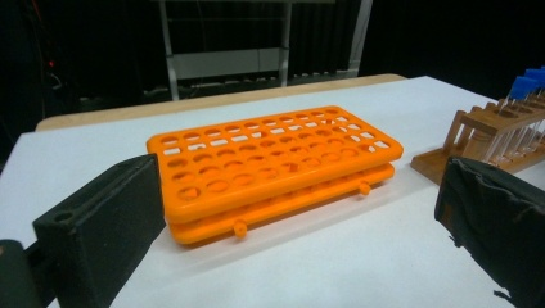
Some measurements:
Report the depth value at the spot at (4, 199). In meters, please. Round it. Around 0.27 meters
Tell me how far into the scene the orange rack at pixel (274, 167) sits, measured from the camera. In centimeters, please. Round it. Around 25 centimeters
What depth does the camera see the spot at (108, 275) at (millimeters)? Around 63 millimeters
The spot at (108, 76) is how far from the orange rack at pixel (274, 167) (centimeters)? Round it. Around 177 centimeters
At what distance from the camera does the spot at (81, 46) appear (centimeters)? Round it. Around 162 centimeters
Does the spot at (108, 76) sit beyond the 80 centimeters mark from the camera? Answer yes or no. Yes
